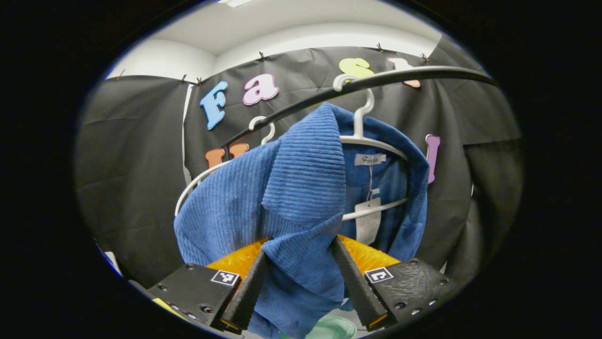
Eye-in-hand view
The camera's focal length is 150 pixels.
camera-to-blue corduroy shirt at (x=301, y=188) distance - 0.100m
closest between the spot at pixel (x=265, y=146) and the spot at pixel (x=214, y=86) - the spot at pixel (x=265, y=146)
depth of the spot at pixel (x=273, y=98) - 0.659m
